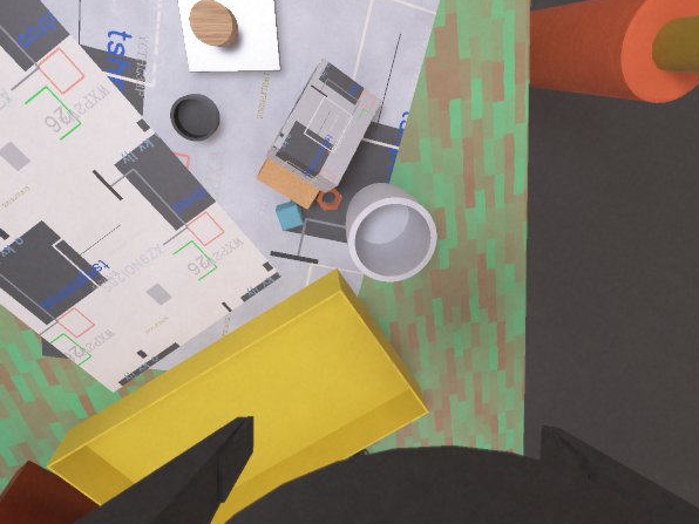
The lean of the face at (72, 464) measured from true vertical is 0°.
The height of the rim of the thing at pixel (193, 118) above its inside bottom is 14 millimetres.
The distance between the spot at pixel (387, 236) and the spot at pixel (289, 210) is 96 millimetres.
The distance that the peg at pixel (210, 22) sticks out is 33 millimetres.
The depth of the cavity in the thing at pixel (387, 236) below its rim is 64 millimetres.
